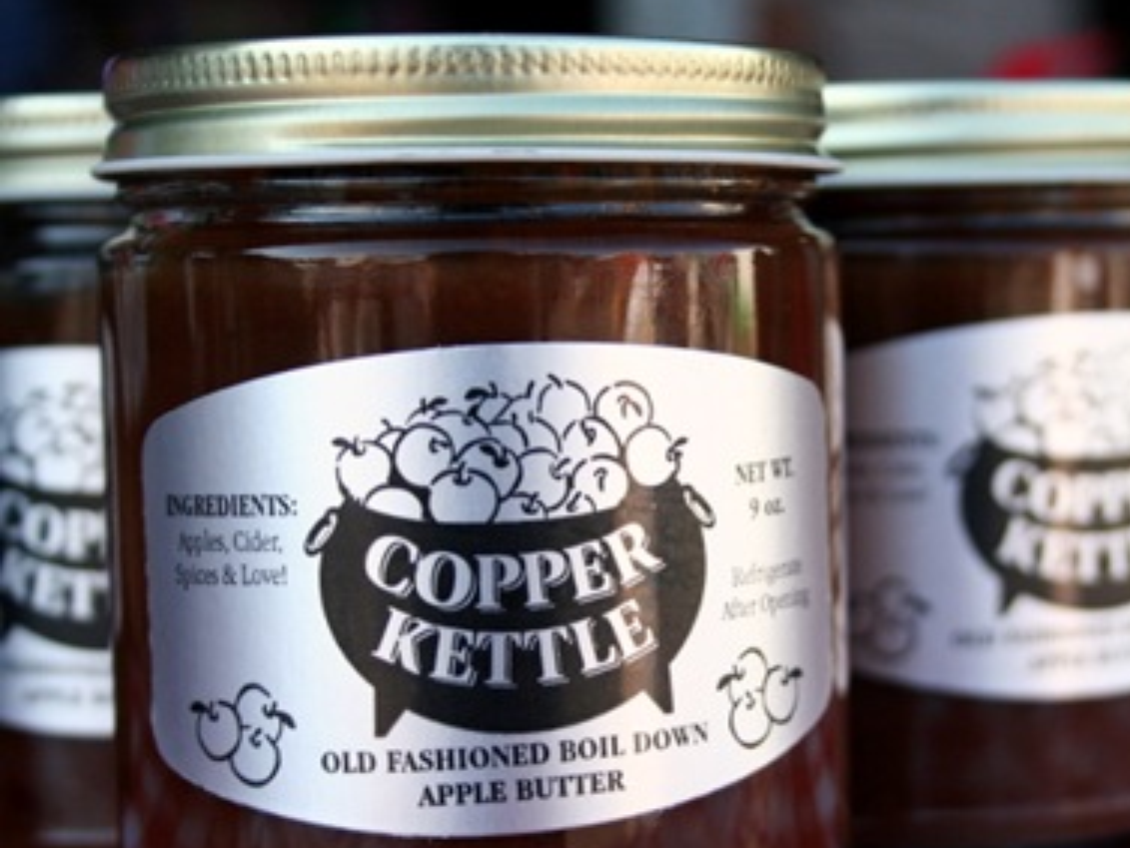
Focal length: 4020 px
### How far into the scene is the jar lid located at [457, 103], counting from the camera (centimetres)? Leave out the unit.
39.4

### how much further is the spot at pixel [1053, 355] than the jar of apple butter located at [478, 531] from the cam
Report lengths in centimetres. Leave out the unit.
7.0

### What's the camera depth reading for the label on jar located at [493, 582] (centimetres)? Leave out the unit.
39.8

